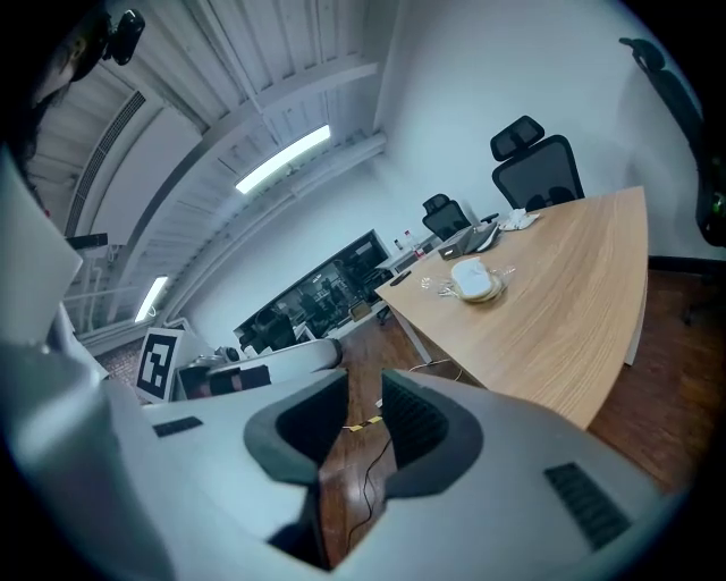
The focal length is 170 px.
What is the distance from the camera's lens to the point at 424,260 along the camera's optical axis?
3.661 feet

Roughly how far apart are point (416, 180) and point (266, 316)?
2.73m

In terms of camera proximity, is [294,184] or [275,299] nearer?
[294,184]

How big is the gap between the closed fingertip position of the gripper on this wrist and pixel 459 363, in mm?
238

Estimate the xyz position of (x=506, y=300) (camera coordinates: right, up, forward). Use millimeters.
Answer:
(303, -26, 301)

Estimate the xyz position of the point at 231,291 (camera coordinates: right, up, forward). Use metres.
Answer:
(-2.638, -0.065, 2.982)

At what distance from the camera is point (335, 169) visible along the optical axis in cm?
239.4

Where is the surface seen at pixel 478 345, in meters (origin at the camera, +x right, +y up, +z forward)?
(0.202, -0.101, 0.260)

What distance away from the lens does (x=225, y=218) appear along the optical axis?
7.868 feet

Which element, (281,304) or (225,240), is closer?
(225,240)

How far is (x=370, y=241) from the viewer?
3221mm

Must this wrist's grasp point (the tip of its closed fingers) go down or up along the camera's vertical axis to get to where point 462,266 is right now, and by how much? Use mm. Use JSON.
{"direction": "up", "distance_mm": 121}

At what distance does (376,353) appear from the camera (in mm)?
1991

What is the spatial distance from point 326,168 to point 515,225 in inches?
104.41

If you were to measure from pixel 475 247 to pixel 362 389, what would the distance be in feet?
5.00

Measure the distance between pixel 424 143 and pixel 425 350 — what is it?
234.0 centimetres

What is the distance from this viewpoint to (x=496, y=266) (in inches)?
17.52

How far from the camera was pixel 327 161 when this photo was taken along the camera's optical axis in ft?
7.54

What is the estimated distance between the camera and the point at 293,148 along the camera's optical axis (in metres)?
1.46

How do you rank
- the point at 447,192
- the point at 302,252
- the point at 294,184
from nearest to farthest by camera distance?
the point at 447,192 < the point at 294,184 < the point at 302,252

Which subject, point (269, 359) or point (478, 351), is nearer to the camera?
point (269, 359)

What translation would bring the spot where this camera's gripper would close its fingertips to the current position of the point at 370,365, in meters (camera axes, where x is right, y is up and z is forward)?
(0.091, -0.821, 1.716)

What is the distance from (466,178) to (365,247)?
2054 mm

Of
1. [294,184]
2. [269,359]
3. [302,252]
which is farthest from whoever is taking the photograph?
[302,252]

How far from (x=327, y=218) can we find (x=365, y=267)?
116.6cm

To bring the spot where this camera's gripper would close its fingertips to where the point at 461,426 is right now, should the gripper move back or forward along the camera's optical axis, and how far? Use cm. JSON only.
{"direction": "back", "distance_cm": 5.9}

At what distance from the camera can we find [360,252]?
3.23m
